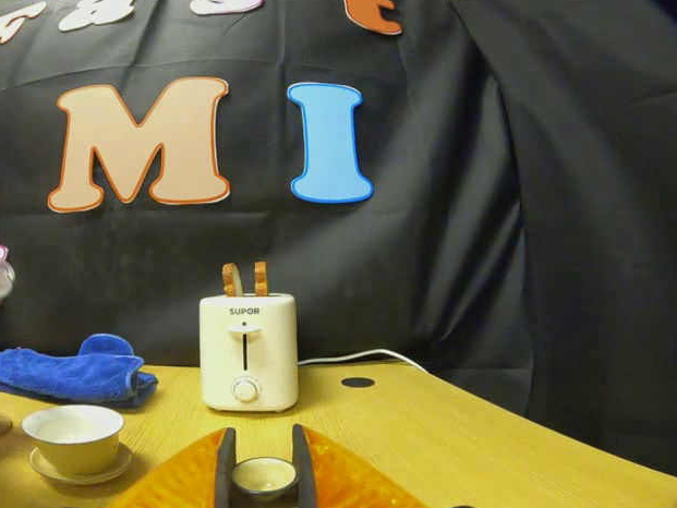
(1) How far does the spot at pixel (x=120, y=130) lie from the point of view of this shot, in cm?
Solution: Maybe 59.3 cm.
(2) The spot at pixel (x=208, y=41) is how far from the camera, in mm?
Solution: Somewhere near 671 mm.
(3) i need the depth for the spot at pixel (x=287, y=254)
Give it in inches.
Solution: Roughly 26.8 in from the viewpoint.
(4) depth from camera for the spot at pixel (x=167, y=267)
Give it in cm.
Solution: Depth: 62.7 cm.
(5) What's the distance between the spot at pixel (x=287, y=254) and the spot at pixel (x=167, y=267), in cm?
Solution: approx 24.1 cm
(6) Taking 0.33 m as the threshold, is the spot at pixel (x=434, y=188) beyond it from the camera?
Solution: yes
